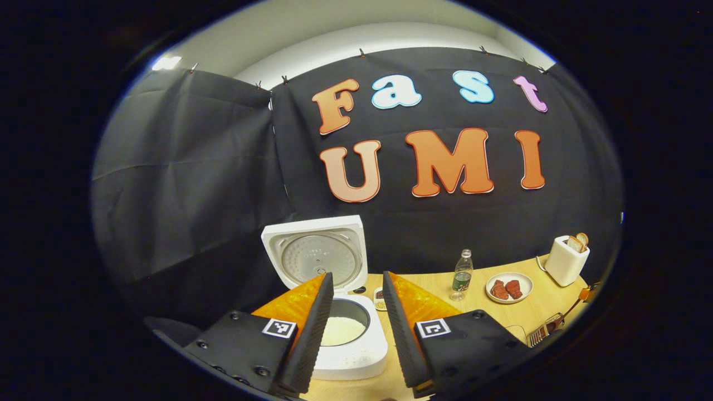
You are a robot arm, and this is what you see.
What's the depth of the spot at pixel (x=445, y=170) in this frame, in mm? 666 millimetres.
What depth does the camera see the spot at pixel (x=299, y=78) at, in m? 0.911 metres.
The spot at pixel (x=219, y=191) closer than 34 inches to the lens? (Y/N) Y.
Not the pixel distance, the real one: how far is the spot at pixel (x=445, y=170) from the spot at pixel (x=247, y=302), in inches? 45.2 inches.
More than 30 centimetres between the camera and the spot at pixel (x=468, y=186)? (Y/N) Y.
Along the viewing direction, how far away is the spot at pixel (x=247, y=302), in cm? 61.8 centimetres.
